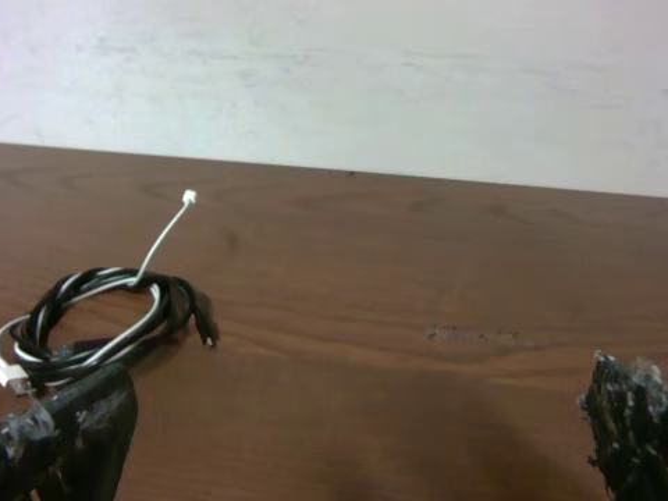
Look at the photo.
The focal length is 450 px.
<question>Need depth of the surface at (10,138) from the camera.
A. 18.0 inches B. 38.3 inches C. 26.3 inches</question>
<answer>C</answer>
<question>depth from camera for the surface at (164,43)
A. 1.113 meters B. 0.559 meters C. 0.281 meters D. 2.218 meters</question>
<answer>B</answer>
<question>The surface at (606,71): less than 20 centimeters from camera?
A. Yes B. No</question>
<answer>B</answer>
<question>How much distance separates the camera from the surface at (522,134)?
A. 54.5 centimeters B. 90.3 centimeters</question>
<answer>A</answer>
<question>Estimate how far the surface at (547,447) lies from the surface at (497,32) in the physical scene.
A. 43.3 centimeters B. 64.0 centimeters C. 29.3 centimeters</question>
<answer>A</answer>
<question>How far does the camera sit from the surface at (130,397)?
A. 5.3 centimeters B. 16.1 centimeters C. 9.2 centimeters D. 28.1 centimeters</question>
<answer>C</answer>
